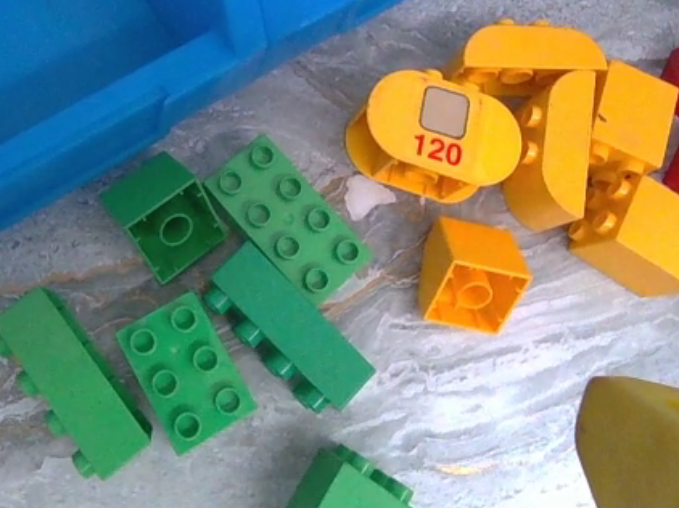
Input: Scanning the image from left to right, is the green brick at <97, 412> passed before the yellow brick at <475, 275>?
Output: yes
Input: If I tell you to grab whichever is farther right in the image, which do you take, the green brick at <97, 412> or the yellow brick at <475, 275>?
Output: the yellow brick
